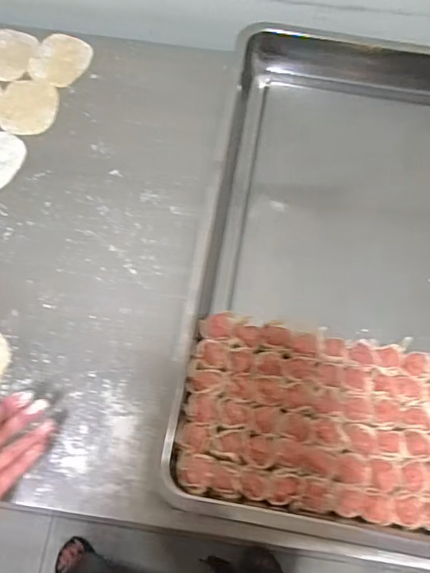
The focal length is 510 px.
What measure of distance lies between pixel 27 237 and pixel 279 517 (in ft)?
1.334

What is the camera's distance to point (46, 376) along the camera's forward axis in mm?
523

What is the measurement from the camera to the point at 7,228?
1.922 feet

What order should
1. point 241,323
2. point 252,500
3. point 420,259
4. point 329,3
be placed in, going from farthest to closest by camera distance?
point 329,3, point 420,259, point 241,323, point 252,500

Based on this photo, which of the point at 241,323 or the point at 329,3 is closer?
the point at 241,323

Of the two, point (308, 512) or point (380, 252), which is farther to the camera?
point (380, 252)

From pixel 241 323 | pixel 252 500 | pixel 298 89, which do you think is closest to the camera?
pixel 252 500

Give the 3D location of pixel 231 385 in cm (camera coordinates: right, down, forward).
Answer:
(1.6, 9.7, 49.4)

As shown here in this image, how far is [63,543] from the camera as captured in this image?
1150 mm

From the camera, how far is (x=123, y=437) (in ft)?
1.659

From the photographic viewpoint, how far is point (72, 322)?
54.7 cm

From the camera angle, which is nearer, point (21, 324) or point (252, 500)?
point (252, 500)

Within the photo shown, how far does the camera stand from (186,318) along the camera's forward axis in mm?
504

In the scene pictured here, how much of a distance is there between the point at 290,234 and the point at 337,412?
0.717 ft

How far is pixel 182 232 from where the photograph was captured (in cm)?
58.9

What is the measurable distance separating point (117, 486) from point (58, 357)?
0.480 feet

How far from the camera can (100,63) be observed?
682 mm

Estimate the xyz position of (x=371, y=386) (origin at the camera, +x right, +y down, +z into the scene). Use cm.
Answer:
(15.6, 10.0, 51.2)

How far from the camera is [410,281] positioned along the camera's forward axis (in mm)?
591

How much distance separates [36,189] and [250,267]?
0.272 m

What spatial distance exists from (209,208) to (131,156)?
0.147 meters

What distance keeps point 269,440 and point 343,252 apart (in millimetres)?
245

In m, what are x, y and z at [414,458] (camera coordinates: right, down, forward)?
(0.189, 0.163, 0.485)
